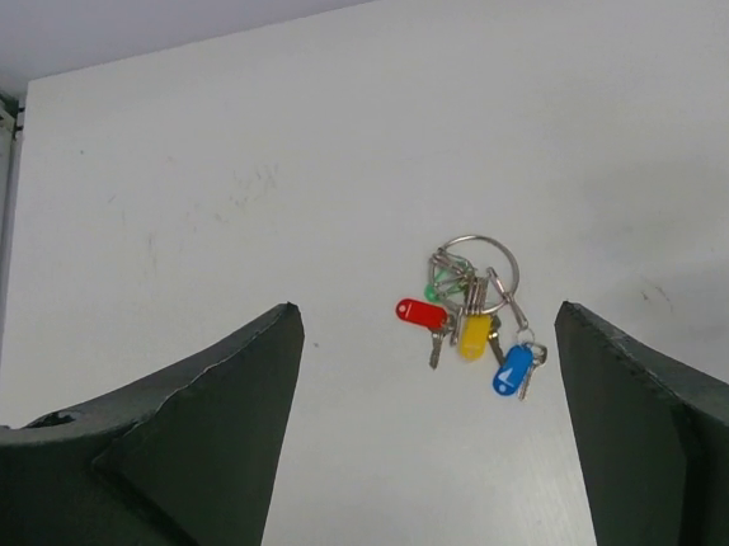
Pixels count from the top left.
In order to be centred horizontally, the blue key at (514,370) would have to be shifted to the left.
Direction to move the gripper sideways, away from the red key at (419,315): right.
